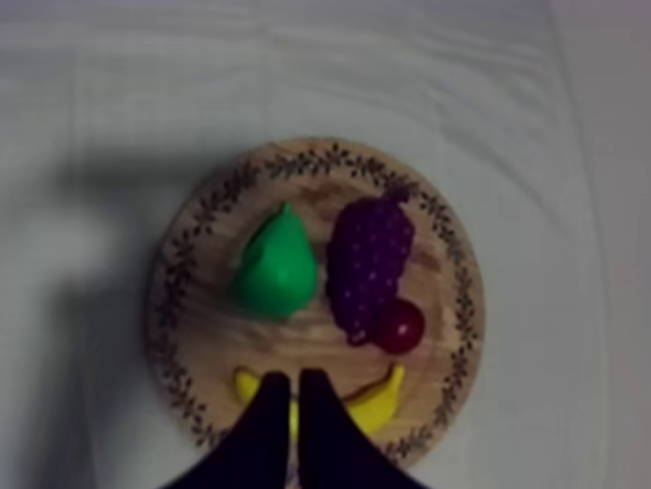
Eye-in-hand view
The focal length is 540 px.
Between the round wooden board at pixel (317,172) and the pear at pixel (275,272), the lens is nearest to the pear.
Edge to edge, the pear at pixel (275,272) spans 7.1 centimeters.
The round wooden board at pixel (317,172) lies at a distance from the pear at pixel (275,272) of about 11.1 centimeters.
